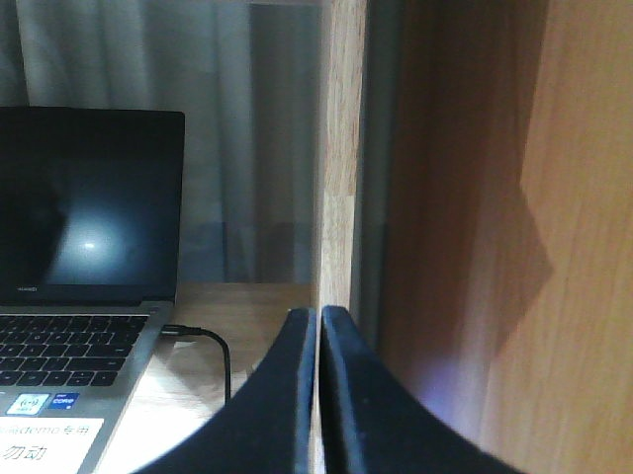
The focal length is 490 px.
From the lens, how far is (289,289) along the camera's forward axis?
665 mm

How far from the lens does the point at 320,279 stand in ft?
0.87

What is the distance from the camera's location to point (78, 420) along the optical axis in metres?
0.35

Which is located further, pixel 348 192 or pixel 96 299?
pixel 96 299

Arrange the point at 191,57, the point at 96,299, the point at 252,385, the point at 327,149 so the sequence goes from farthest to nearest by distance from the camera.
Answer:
the point at 191,57 → the point at 96,299 → the point at 327,149 → the point at 252,385

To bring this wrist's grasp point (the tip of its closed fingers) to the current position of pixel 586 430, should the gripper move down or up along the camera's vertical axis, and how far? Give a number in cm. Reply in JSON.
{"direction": "down", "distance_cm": 9.4}

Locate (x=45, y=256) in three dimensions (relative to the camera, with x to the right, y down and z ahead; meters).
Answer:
(-0.283, 0.037, 0.519)

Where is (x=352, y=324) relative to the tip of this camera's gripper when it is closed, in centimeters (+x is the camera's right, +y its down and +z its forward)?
(0.8, -0.7, -1.3)

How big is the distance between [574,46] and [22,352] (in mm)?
478

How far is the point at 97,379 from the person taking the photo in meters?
0.40

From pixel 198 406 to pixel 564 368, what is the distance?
11.37 inches

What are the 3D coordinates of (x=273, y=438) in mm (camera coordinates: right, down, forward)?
(-5, 28, 64)

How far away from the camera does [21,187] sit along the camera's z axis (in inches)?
20.78

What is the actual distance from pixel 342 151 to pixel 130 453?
25.8 centimetres

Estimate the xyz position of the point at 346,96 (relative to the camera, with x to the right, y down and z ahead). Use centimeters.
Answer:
(1.6, -6.3, 24.7)

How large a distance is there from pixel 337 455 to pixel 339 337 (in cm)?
2.4

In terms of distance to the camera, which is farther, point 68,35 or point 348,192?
point 68,35

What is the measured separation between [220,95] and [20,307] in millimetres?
339

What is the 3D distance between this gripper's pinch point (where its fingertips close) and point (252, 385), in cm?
4.2

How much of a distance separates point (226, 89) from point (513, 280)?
44.6 centimetres

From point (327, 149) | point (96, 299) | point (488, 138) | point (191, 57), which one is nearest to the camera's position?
point (327, 149)

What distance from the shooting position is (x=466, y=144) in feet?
1.40

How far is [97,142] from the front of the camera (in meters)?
0.55

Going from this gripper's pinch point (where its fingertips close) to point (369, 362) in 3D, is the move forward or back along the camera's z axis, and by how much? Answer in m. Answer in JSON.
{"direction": "back", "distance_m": 0.030}

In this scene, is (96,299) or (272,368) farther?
(96,299)

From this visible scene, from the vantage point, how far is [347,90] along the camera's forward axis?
0.810 feet

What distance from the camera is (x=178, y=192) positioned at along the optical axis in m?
0.56
